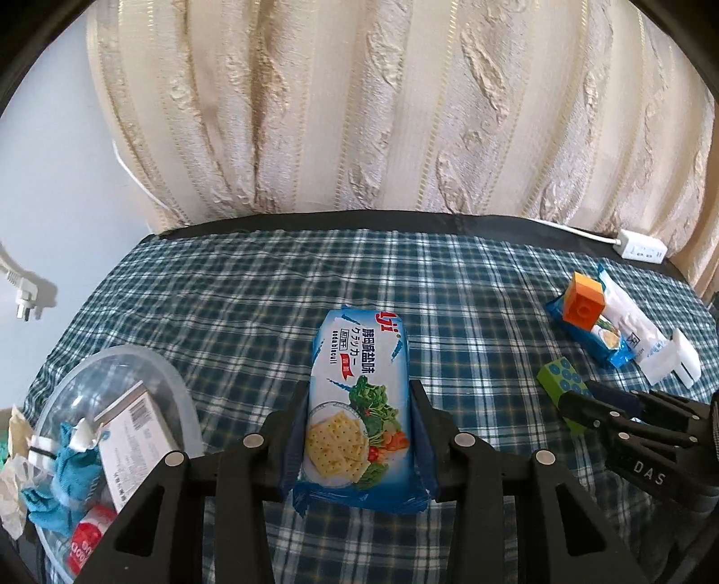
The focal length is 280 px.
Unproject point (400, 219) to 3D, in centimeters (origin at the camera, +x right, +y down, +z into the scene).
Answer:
(5.5, -13.3, 36.7)

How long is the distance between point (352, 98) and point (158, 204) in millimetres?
359

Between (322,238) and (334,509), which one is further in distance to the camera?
(322,238)

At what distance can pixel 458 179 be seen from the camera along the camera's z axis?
1.107 feet

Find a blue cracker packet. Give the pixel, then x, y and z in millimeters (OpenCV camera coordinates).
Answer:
(357,404), at (-2, 34, 102)

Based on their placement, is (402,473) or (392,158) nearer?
(402,473)

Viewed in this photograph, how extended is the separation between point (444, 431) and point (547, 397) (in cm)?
14.5

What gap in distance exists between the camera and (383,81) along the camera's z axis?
0.725 feet

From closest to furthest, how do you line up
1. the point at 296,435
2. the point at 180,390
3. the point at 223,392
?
the point at 296,435
the point at 180,390
the point at 223,392

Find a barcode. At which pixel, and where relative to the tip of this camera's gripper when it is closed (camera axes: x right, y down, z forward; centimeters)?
(141, 413), offset (-15.3, 3.4, 0.8)

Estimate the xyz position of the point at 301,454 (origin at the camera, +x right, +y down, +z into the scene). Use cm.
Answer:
(-2.2, 5.0, 8.9)

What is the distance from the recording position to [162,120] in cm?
22.8

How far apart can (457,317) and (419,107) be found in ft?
0.859

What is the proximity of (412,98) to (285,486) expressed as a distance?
37.5 centimetres

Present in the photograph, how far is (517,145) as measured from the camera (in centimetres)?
27.7

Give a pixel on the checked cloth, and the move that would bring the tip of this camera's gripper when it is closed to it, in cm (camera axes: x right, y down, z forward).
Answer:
(252,314), offset (-10.1, -3.5, 11.4)

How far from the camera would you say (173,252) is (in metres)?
0.344

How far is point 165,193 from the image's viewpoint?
33.5cm

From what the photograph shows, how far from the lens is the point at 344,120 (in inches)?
10.80

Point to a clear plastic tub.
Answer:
(179, 404)

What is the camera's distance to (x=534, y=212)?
0.348 meters
